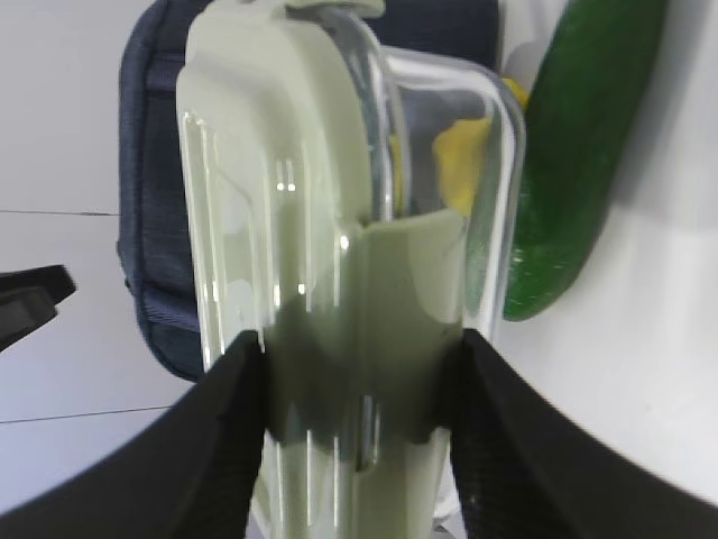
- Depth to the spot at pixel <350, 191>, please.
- about 3.4 inches
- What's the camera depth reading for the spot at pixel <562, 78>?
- about 8.4 inches
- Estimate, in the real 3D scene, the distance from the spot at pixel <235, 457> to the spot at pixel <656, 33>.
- about 8.3 inches
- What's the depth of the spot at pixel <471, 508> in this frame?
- about 3.9 inches
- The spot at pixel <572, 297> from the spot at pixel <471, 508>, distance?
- about 7.2 inches
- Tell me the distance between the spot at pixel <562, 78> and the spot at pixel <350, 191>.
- about 6.3 inches
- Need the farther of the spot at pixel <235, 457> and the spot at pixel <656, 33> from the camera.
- the spot at pixel <656, 33>
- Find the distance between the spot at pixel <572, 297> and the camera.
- about 10.4 inches
